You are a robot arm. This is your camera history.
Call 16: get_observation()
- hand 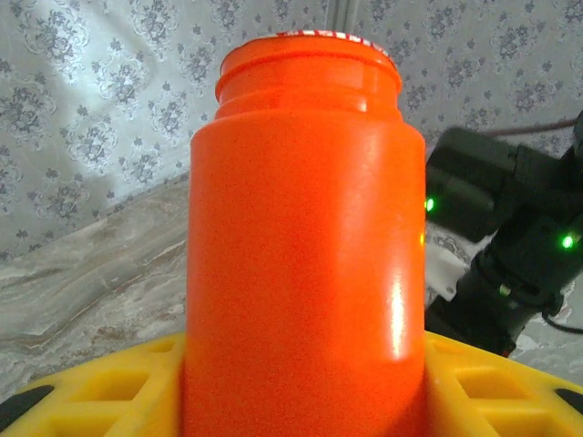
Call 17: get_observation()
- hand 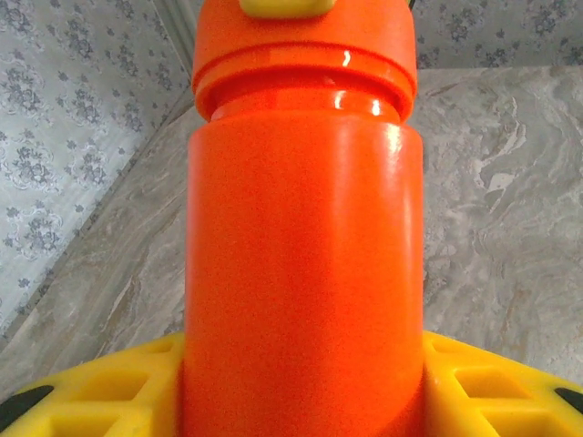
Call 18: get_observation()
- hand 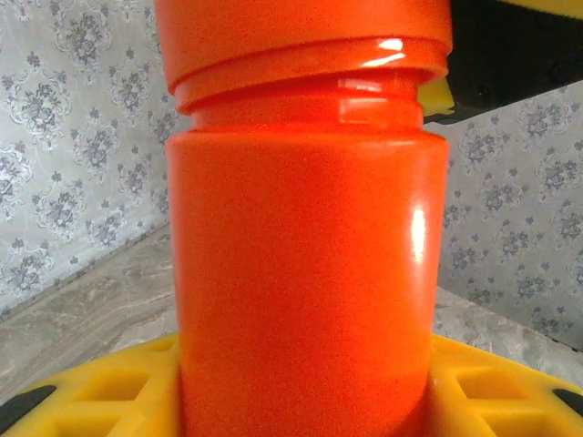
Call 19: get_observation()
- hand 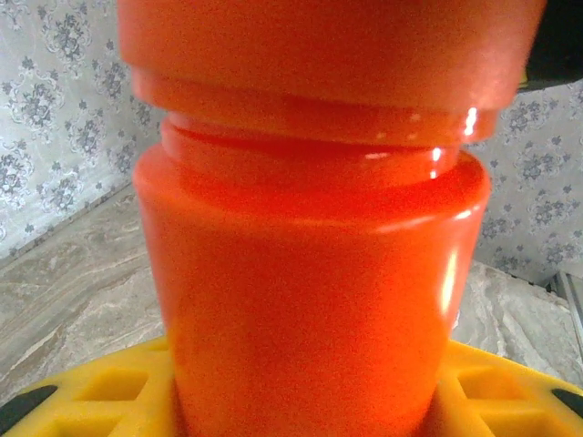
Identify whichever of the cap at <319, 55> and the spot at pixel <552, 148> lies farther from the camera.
spot at pixel <552, 148>
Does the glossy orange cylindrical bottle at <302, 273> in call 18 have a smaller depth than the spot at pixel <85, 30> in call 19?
yes
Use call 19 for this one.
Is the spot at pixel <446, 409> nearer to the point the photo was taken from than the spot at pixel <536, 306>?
yes
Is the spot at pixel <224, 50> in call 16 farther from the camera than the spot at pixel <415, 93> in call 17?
yes
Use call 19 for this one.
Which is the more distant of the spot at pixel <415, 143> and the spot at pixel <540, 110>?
spot at pixel <540, 110>
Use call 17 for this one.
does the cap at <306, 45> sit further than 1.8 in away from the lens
yes
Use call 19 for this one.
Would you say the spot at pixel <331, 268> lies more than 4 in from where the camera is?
no
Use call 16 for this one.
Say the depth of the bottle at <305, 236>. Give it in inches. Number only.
2.3
